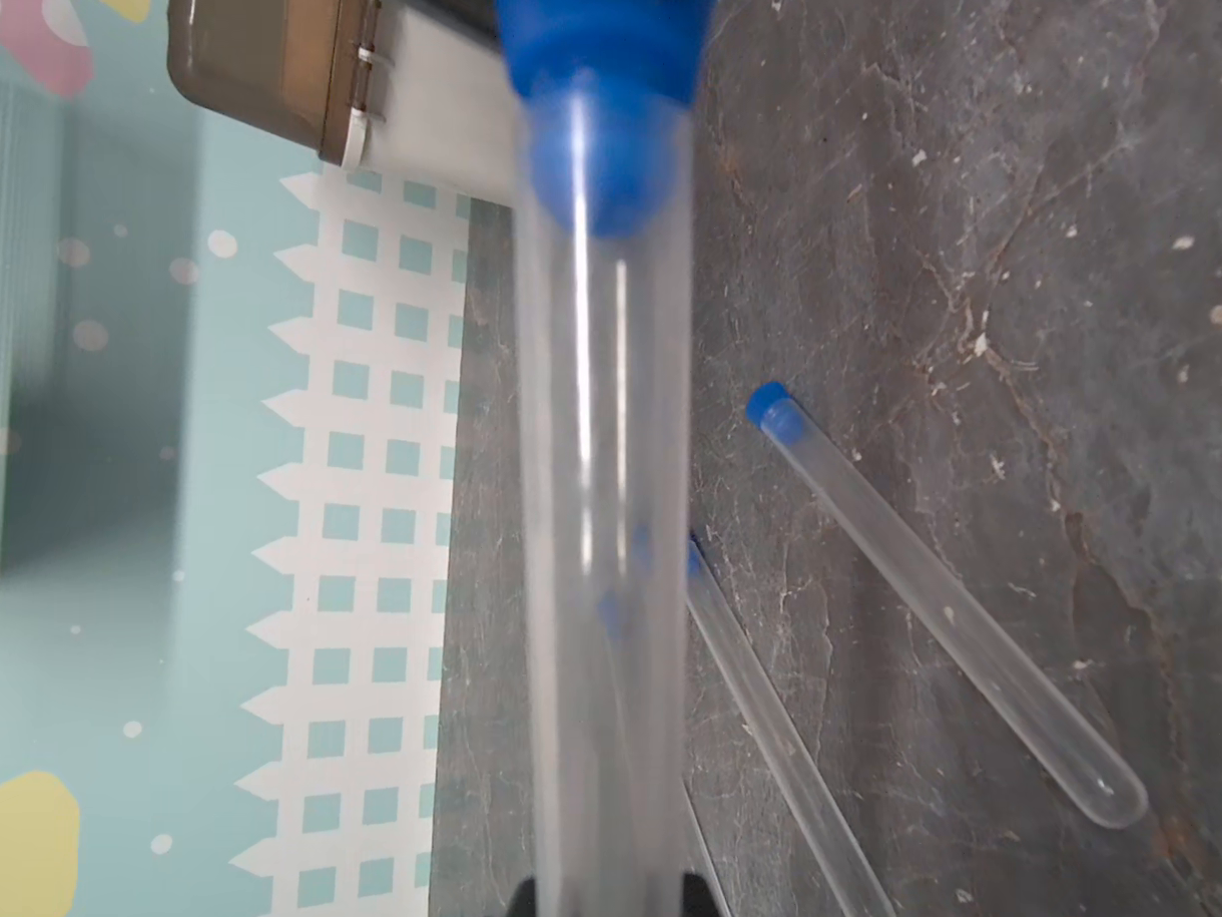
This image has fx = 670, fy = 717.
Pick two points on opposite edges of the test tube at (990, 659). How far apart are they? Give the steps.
True size ≈ 16.8 cm
Edge pixels: (755, 392), (1134, 822)
Apparent size = sqrt((1134 - 755)^2 + (822 - 392)^2) = 573 px
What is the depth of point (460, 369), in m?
0.612
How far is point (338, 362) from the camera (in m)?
0.607
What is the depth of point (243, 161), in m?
0.569
